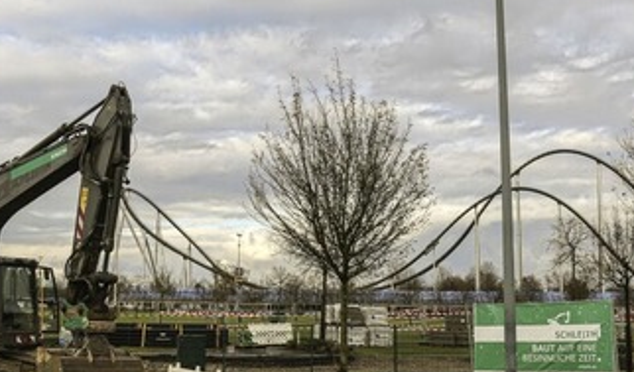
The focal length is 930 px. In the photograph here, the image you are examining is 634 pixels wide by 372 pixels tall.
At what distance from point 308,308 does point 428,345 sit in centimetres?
2968

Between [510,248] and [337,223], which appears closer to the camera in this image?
[510,248]

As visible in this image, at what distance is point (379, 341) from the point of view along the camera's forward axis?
4217cm

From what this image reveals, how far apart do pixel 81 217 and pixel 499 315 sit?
410 inches

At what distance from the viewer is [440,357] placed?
31.5m

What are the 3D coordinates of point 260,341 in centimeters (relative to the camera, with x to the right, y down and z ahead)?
(-227, 629, 3740)

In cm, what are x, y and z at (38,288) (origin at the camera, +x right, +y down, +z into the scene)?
(-576, 212, 1876)

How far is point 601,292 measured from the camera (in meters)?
45.8

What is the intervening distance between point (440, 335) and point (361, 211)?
70.4ft

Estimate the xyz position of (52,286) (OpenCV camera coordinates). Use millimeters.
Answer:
(-5502, 2090, 18878)

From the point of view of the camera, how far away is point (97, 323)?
13.4m

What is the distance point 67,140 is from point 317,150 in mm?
7391

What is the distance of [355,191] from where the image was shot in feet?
71.6

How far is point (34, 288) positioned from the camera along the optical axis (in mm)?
18749

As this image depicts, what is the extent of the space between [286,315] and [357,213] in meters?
38.8

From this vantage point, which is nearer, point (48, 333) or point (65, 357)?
point (65, 357)

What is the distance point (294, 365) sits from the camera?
96.9 ft

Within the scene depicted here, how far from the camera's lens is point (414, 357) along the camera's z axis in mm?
32418

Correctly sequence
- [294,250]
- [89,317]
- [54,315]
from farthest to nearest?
[294,250], [54,315], [89,317]

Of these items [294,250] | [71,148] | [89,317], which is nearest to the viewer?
[89,317]

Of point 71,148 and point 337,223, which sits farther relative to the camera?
point 337,223

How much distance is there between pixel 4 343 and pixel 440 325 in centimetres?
3111

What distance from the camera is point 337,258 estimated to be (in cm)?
2214
